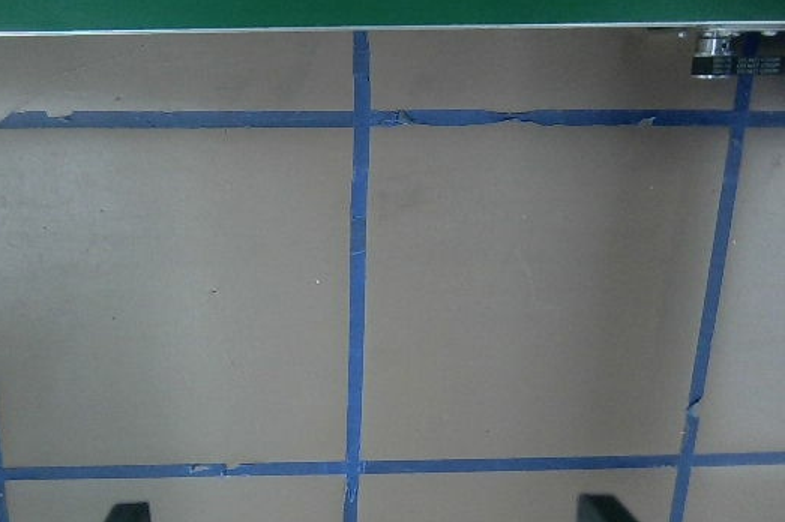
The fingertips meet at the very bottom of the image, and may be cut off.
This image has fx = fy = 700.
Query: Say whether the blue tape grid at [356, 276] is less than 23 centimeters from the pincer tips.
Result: no
